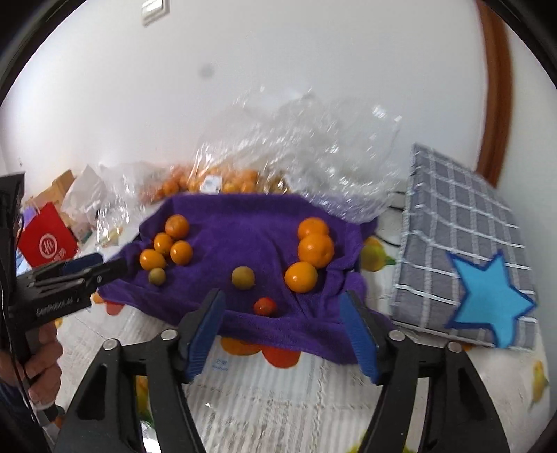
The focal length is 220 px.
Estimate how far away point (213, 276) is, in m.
0.258
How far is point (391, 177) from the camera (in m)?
0.268
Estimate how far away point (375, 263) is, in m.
0.257
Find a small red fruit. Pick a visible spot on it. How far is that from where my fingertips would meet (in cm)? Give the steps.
Where the fingertips would meet: at (284, 296), depth ≈ 12.9 cm
Small red fruit: at (265, 307), depth ≈ 20.2 cm
Ahead = object depth − fingertip depth = 20.2 − 12.9 = 7.3 cm
Right of the fingertips ≈ -1.8 cm
Down from the fingertips ≈ 3.2 cm
Total distance = √(ahead² + right² + down²) = √(7.3² + (-1.8)² + 3.2²) = 8.2 cm
